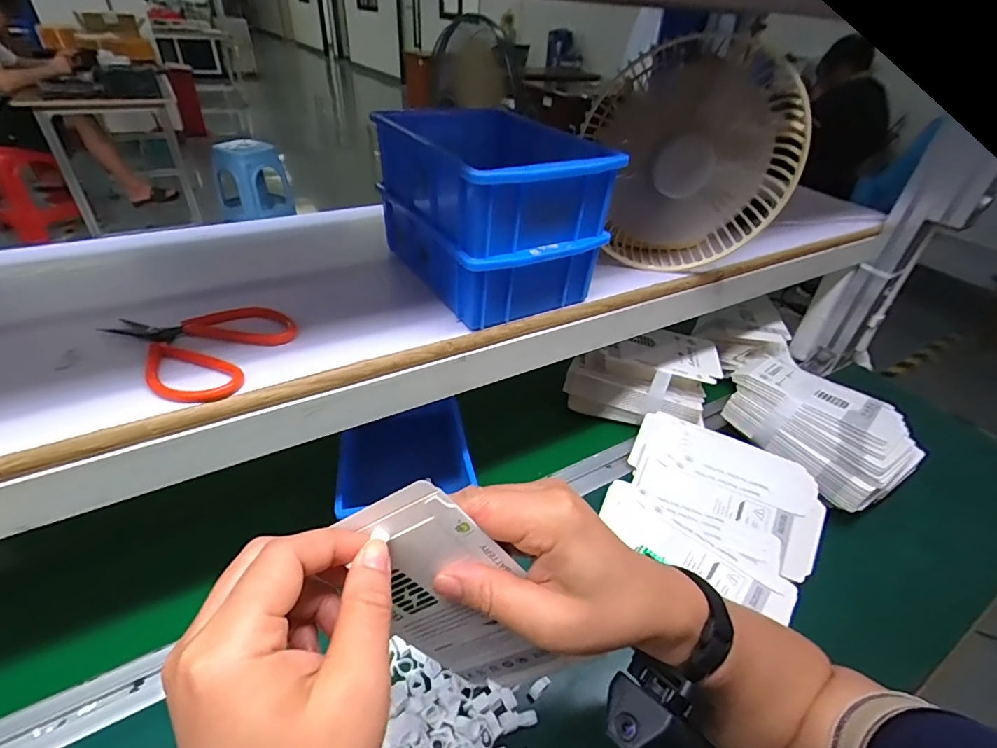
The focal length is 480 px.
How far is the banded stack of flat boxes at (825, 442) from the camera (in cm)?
58.6
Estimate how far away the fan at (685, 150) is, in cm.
48.0
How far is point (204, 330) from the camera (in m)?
0.326
